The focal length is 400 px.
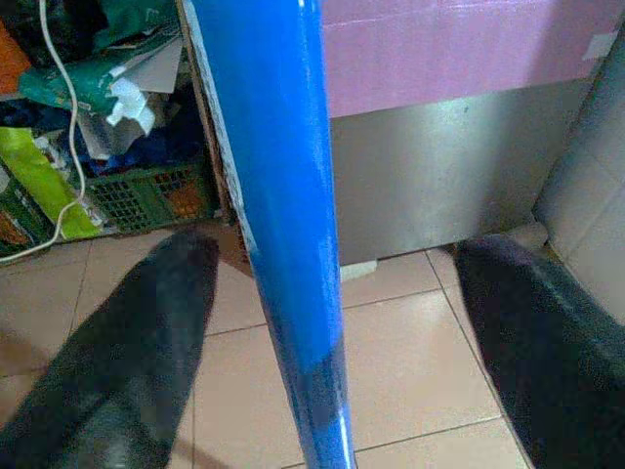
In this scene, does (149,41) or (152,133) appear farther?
(152,133)

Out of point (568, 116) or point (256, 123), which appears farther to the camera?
point (568, 116)

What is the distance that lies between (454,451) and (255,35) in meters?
0.813

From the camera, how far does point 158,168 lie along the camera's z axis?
0.873m

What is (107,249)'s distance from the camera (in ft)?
3.453

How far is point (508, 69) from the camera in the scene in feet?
1.913

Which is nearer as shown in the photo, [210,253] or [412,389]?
[210,253]

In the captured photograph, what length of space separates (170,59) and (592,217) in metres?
0.892

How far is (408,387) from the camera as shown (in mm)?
776

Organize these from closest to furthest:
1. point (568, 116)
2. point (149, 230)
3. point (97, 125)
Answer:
point (568, 116) < point (97, 125) < point (149, 230)

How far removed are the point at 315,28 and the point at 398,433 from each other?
2.610 ft

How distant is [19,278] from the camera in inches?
39.96

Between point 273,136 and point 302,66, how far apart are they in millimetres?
13

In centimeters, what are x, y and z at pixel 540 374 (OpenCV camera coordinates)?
(4.0, 2.5, 6.9)

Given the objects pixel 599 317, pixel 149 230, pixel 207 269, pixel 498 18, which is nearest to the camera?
pixel 599 317

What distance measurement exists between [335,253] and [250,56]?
0.048 meters

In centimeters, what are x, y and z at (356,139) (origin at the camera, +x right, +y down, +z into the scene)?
(7.0, -14.4, 63.1)

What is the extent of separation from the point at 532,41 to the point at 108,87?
26.13 inches

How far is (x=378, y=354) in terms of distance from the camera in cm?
82.2

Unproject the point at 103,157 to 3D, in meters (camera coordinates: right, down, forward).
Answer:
(-0.454, -0.155, 0.847)

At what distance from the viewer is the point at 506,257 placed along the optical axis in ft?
0.272

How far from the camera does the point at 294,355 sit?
10.8 centimetres

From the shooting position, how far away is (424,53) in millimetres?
537
